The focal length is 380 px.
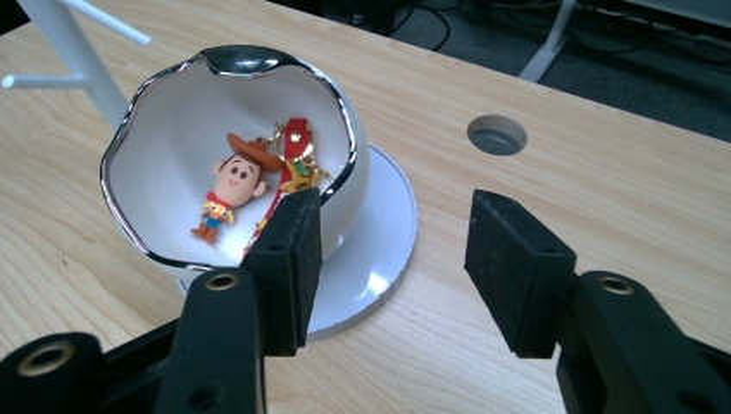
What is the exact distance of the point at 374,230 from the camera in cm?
24.8

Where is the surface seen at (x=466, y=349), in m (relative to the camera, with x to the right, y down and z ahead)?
(0.058, 0.082, 0.215)

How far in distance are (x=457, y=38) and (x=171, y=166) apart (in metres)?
1.55

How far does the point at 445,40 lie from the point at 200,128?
150.9 centimetres

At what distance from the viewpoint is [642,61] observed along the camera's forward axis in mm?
1450

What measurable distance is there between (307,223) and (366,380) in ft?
0.49

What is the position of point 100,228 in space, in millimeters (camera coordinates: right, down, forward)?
(-193, 16, 272)

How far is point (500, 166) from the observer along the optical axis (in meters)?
0.30

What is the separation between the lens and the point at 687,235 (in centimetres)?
25.6

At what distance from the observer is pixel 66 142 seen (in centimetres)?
32.5

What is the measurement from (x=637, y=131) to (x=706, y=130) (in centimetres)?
130.0

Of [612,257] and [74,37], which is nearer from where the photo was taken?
[74,37]

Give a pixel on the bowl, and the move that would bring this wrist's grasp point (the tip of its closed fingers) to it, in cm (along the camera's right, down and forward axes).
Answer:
(156,156), offset (-13.4, -3.7, 11.2)

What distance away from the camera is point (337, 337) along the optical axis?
0.22 metres

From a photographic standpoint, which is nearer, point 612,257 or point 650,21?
point 612,257

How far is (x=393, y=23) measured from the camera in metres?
1.61

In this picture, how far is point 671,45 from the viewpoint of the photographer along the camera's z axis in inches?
59.18

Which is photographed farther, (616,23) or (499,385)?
(616,23)
